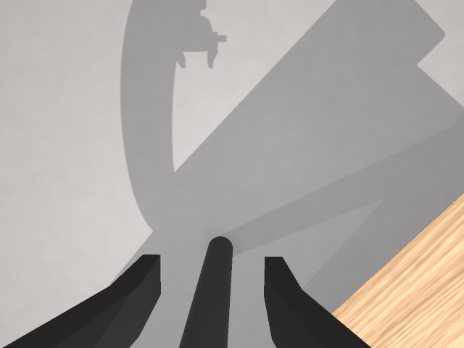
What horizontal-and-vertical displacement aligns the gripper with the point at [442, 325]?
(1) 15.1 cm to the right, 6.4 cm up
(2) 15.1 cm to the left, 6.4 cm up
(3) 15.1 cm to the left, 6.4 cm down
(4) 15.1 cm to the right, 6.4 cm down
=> (4) 15.1 cm to the right, 6.4 cm down
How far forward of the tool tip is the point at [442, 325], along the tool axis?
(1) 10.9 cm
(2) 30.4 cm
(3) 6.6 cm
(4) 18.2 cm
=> (3) 6.6 cm
